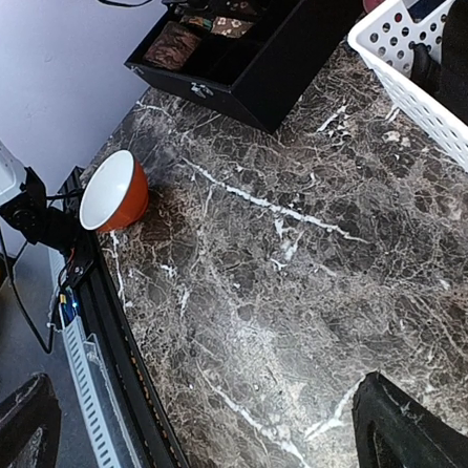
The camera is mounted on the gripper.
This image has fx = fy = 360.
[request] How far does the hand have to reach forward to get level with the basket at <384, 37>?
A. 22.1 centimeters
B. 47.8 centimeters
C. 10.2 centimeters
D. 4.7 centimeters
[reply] A
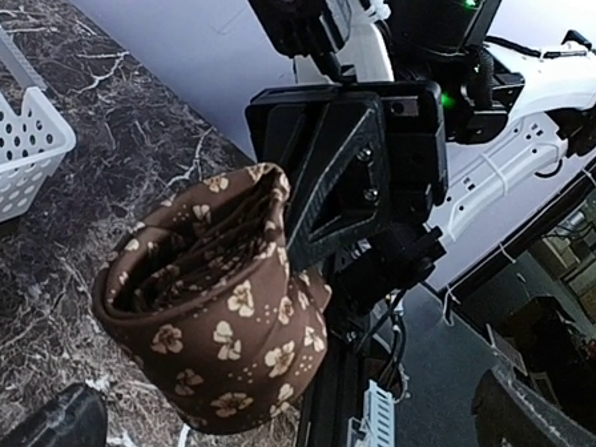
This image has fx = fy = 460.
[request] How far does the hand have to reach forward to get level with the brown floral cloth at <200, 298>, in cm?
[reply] 3.0 centimeters
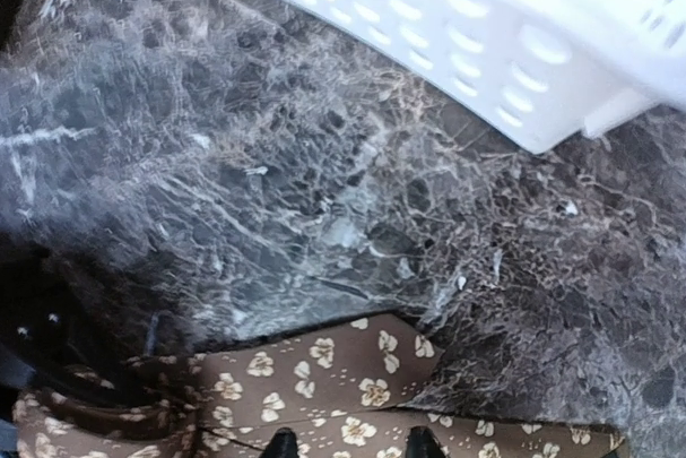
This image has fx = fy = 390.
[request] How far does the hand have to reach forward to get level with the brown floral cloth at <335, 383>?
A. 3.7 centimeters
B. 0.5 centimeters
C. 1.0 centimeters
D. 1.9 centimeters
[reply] A
